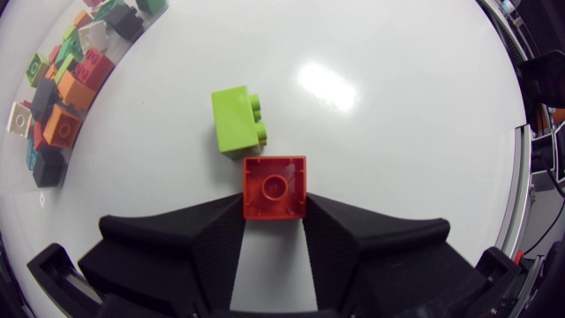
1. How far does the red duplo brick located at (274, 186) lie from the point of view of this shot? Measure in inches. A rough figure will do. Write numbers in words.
four inches
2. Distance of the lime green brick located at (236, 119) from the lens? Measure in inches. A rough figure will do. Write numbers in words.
four inches
